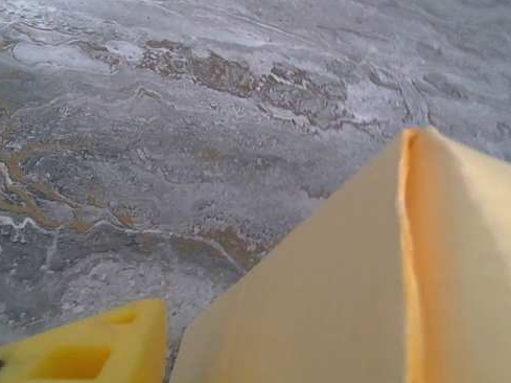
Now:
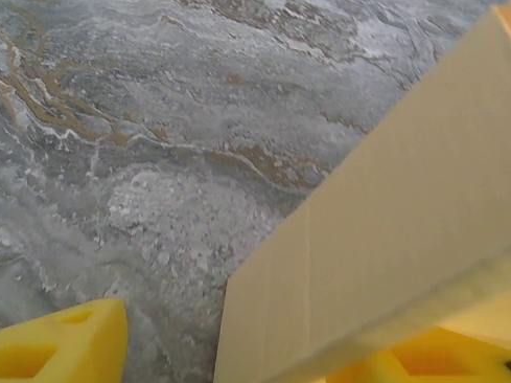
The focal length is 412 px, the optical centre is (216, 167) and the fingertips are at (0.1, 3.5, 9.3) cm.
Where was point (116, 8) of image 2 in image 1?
[92, 83]
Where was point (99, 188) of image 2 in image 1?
[53, 283]
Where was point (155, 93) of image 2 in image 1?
[124, 174]
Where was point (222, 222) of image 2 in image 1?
[184, 317]
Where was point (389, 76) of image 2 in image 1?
[378, 143]
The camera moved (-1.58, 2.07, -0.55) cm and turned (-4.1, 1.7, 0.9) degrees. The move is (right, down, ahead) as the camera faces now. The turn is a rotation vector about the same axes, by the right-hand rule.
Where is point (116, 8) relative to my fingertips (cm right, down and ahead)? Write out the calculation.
In image 1: (92, 83)
Lens distortion: small
Corrected for the turn = (92, 83) rotated by (4.1, -1.7, -0.9) degrees = (75, 53)
Shift in y = 53 − 8 = 45 px
Pixels from centre = 53 − 167 = -114 px
Depth = (focal length × move down − pixels from centre × move ahead) ÷ shift = (412 × 2.07 − (-114) × (-0.55)) ÷ 45 = (852.84 − 62.7) ÷ 45 = 790.14 ÷ 45 = 17.6 cm
Right of the camera = (x − centre x) × depth ÷ focal length = (116 − 216) × 17.6 ÷ 412 = -4.3 cm
Down from the camera = (y − centre y) × depth ÷ focal length = (8 − 167) × 17.6 ÷ 412 = -6.8 cm
From the fingertips = (right, down, depth) − fingertips = (-4.3, -6.8, 17.6) − (0.1, 3.5, 9.3) = (-4.4, -10.3, 8.3) cm
If I closed now, would that point be between the fingertips? no
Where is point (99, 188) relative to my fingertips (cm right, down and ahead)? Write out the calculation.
In image 1: (53, 283)
Lens distortion: small
Corrected for the turn = (53, 283) rotated by (4.1, -1.7, -0.9) degrees = (43, 256)
Shift in y = 256 − 188 = 68 px
Pixels from centre = 256 − 167 = 89 px
Depth = (focal length × move down − pixels from centre × move ahead) ÷ shift = (412 × 2.07 − 89 × (-0.55)) ÷ 68 = (852.84 − (-48.95)) ÷ 68 = 901.79 ÷ 68 = 13.3 cm
Right of the camera = (x − centre x) × depth ÷ focal length = (99 − 216) × 13.3 ÷ 412 = -3.8 cm
Down from the camera = (y − centre y) × depth ÷ focal length = (188 − 167) × 13.3 ÷ 412 = 0.7 cm
From the fingertips = (right, down, depth) − fingertips = (-3.8, 0.7, 13.3) − (0.1, 3.5, 9.3) = (-3.9, -2.8, 4.0) cm
If I closed now, would that point be between the fingertips? no
